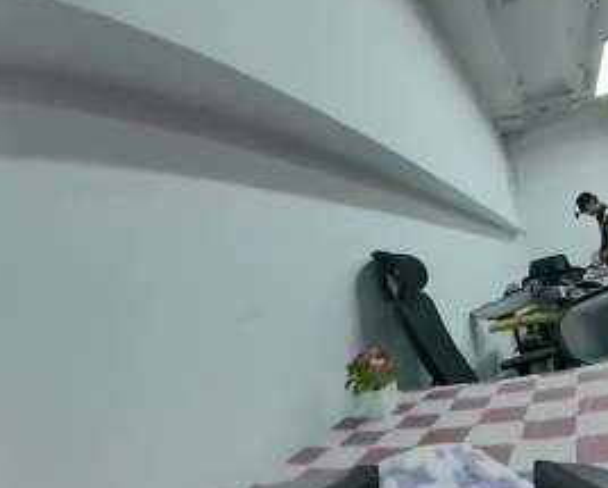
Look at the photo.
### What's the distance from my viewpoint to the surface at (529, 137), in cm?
around 410.5 centimeters

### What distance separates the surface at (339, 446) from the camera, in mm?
around 595 millimeters

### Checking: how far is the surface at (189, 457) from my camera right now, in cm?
around 53.9 centimeters

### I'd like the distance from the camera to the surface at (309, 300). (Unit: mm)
around 880 millimeters

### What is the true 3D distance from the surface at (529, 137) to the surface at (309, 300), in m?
around 4.786 meters

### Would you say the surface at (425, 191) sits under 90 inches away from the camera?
yep

